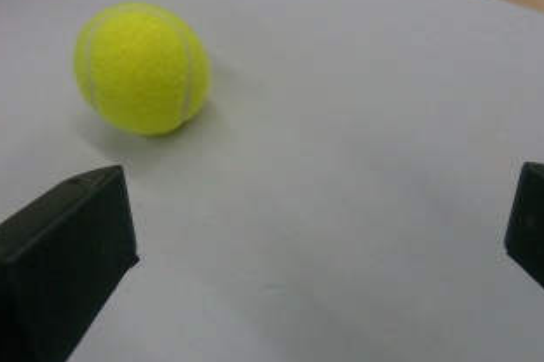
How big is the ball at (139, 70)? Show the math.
True size: about 6.2 cm
Edges: (98, 112), (186, 24)
Apparent size = sqrt((186 - 98)^2 + (112 - 24)^2) = 124 px
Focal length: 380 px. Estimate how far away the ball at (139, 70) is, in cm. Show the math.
Depth = focal length * true size / apparent size = 380 * 6.2 / 124 = 19.0 cm
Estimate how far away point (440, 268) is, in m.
0.17
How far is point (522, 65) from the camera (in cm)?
25.5
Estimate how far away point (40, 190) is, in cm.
19.9
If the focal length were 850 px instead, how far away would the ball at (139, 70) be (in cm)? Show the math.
Depth = focal length * true size / apparent size = 850 * 6.2 / 124 = 42.5 cm
